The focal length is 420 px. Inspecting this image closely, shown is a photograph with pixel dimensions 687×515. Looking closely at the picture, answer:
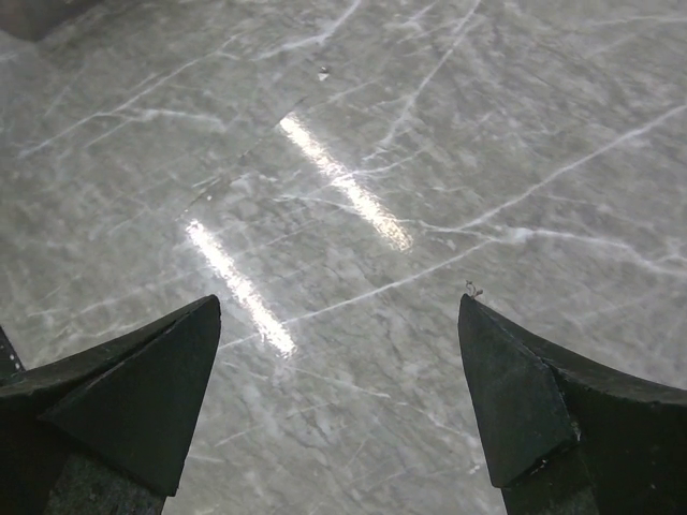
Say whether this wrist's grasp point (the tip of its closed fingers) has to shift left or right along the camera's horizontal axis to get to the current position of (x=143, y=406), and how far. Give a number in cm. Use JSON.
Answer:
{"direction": "left", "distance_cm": 4.3}

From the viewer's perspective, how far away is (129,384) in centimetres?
9.0

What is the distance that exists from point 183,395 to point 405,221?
0.271m

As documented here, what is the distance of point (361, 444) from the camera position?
0.340 m

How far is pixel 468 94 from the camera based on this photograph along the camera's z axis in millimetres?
369

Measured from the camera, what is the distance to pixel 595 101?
34.6 centimetres

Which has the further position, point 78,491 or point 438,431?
point 438,431

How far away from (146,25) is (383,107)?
0.290 metres

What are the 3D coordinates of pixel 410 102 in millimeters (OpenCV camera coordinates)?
(53, -138, 379)

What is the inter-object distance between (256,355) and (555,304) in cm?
25.2

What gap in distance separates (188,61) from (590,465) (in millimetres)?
488

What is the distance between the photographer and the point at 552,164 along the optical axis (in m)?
0.345

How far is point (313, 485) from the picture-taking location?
34.2 cm

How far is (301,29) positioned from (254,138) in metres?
0.120

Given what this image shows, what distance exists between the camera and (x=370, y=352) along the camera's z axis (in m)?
0.350

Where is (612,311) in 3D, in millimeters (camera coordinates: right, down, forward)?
(198, 43, 318)

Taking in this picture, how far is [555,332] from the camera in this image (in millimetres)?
324

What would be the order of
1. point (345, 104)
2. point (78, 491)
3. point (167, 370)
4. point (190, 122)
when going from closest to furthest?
point (78, 491) → point (167, 370) → point (345, 104) → point (190, 122)

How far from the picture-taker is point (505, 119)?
1.178ft

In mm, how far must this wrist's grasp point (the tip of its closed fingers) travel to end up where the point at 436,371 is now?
215

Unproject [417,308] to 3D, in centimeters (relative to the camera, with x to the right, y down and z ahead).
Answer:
(5.4, 4.4, 34.8)

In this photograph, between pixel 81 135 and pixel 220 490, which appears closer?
pixel 220 490

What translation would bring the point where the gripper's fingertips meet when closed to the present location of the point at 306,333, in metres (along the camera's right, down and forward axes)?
(-0.034, 0.049, 0.215)

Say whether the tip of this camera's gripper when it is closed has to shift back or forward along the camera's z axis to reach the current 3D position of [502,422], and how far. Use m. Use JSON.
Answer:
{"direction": "back", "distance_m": 0.044}

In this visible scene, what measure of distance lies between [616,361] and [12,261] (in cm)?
57.9

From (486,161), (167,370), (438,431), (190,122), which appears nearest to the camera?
(167,370)

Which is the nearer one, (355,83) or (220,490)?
(220,490)
